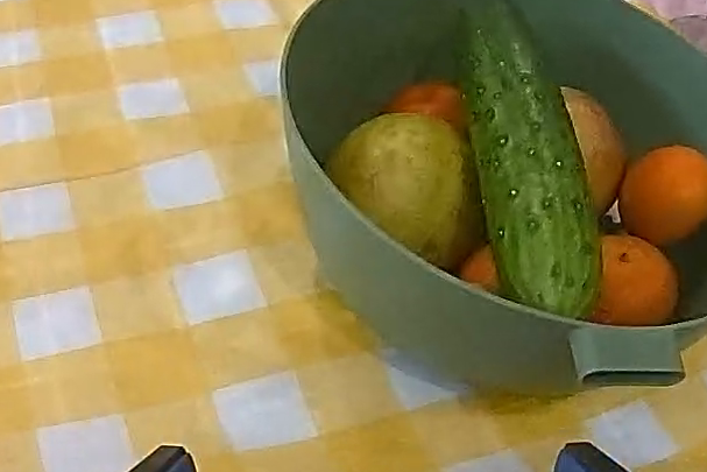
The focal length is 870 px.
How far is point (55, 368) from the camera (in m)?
0.282
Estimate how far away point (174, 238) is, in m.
0.326
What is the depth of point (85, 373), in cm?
28.3
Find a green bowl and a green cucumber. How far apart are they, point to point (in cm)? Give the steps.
Green bowl: at (380, 32), depth ~ 34.1 cm
Green cucumber: at (535, 195), depth ~ 26.4 cm
Difference across the image ~ 8.5 cm
Depth difference = 34.1 - 26.4 = 7.7 cm
Total distance = sqrt(difference across the image**2 + depth difference**2) = sqrt(8.5**2 + 7.7**2) = 11.5 cm
